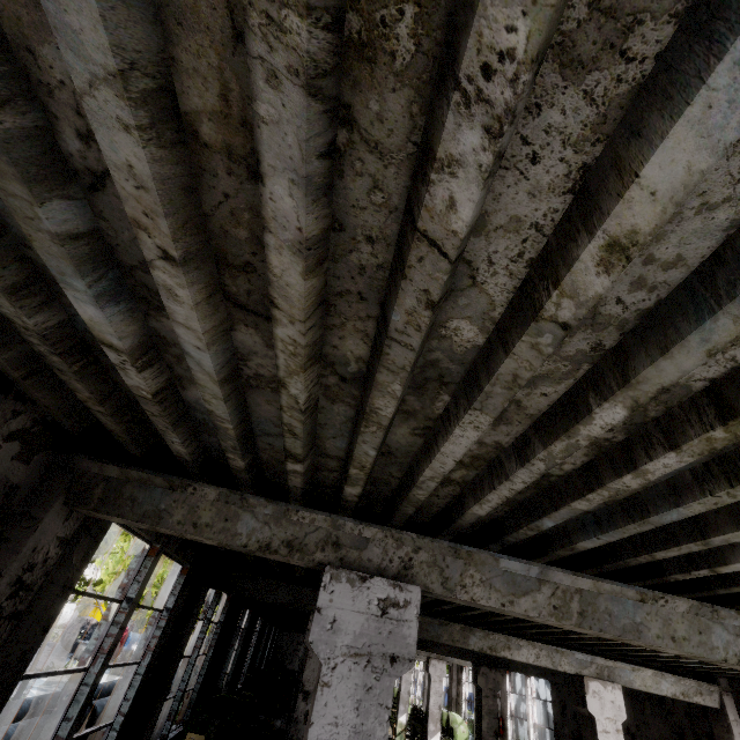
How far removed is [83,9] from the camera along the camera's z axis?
912 mm

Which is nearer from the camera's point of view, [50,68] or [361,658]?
[50,68]

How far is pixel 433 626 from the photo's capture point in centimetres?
810

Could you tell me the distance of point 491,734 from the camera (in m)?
11.7

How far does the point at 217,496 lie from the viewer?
330cm

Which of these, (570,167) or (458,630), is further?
(458,630)

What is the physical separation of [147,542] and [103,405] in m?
3.98

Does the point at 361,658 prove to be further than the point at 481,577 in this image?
No

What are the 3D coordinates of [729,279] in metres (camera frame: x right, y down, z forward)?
(1.17, -0.30, 1.20)

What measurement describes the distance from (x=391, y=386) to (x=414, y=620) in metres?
2.22

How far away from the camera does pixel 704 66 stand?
2.66 ft

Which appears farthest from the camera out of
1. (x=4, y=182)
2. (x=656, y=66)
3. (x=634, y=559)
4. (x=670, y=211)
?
(x=634, y=559)

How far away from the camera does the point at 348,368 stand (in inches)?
84.0

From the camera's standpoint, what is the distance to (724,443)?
5.82 feet

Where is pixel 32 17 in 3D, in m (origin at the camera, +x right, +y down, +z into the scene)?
(-0.99, -1.03, 1.08)

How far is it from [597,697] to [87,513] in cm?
1020

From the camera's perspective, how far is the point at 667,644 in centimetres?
326

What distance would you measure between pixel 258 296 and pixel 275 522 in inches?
90.1

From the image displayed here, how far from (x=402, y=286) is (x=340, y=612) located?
275 cm

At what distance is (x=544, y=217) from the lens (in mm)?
1264

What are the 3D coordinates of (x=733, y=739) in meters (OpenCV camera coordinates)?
(7.59, 7.71, 7.72)

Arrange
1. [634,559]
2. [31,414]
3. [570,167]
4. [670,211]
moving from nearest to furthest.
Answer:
[670,211] < [570,167] < [31,414] < [634,559]

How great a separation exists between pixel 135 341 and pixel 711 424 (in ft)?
9.88
